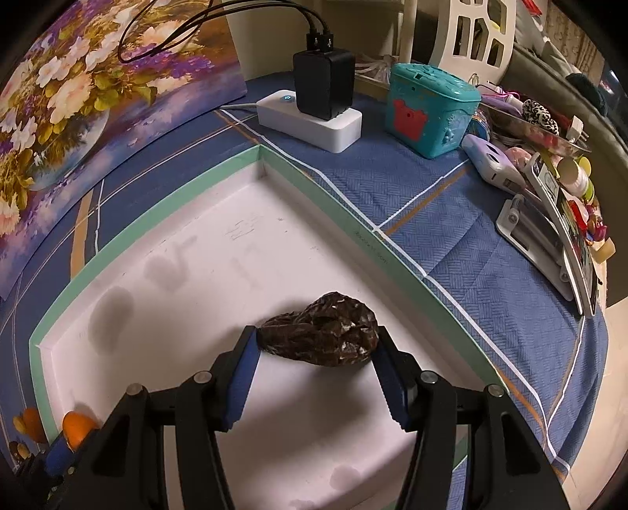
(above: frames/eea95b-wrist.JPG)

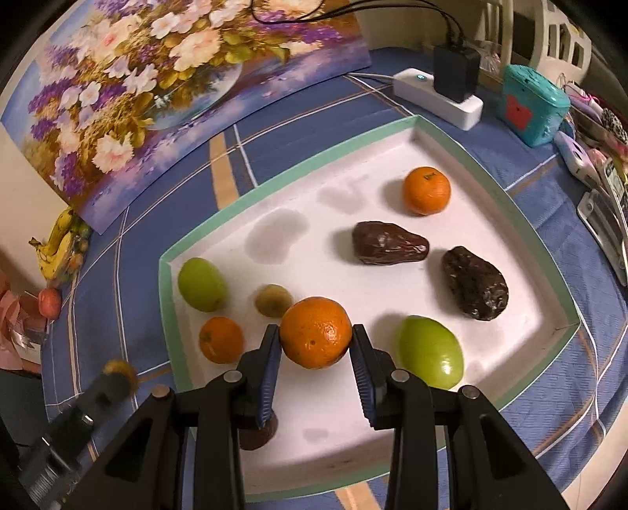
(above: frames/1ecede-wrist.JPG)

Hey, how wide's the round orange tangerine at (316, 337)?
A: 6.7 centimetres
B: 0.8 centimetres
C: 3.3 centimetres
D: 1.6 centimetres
C

